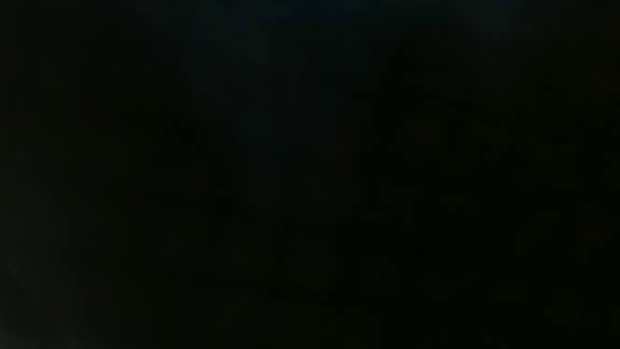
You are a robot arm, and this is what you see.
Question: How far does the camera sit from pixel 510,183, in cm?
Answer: 15.5 cm

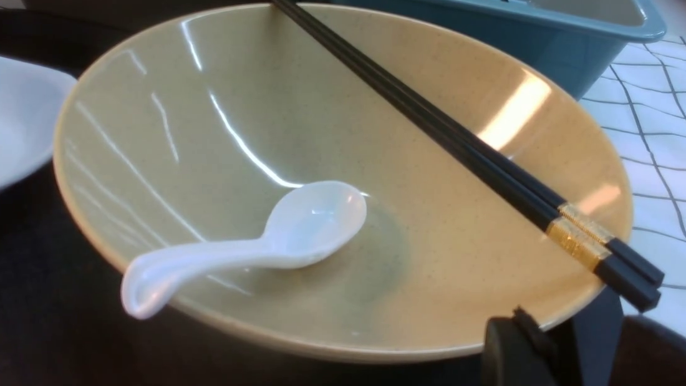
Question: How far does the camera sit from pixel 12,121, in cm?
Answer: 31.7 cm

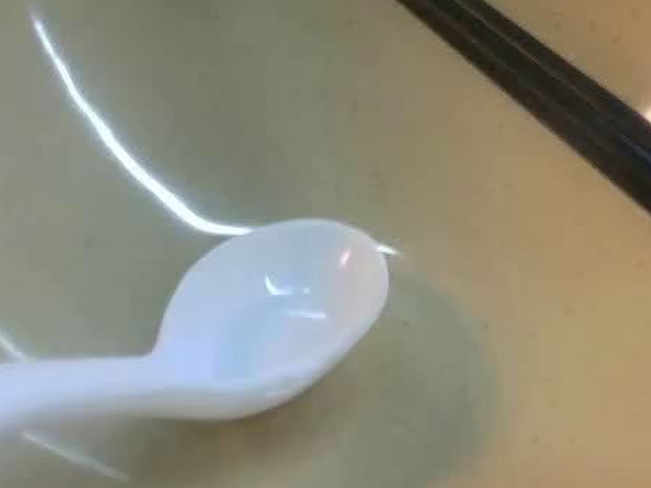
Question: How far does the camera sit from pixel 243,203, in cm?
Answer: 29.6 cm

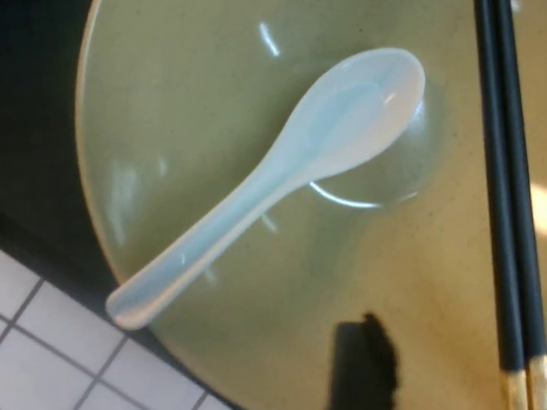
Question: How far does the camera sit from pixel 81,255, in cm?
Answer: 28.3 cm

